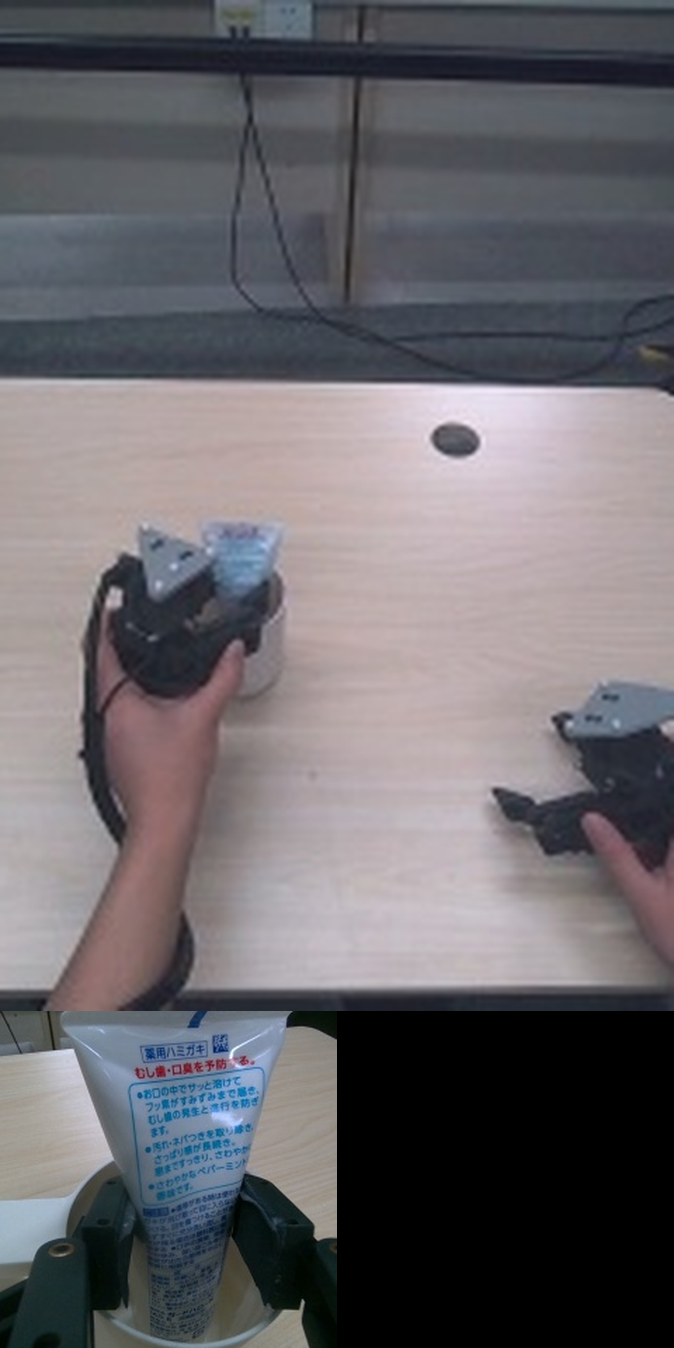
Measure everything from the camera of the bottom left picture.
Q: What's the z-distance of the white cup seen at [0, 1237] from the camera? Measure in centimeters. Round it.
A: I'd estimate 9 centimeters.
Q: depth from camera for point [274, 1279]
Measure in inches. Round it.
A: Roughly 3 inches.
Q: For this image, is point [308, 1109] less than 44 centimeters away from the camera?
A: yes
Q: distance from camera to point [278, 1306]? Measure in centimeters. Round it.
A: About 8 centimeters from the camera.
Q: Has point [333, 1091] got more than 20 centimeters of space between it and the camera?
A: yes
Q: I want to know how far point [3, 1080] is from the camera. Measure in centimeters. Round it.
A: Roughly 32 centimeters.
